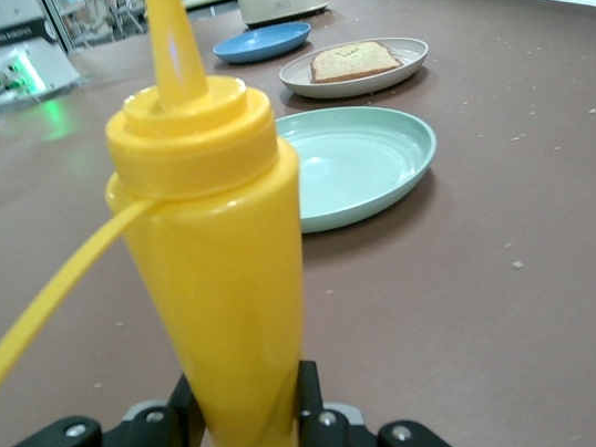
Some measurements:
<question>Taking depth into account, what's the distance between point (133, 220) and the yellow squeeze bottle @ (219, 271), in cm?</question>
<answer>2.0</answer>
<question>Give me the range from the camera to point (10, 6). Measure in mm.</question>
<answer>858</answer>
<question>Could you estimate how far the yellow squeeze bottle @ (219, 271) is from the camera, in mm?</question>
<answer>90</answer>
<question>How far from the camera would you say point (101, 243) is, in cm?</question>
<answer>8.4</answer>
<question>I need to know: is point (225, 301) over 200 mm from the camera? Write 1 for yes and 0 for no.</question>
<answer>0</answer>
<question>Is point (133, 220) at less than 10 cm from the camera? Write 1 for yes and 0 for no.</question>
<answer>1</answer>
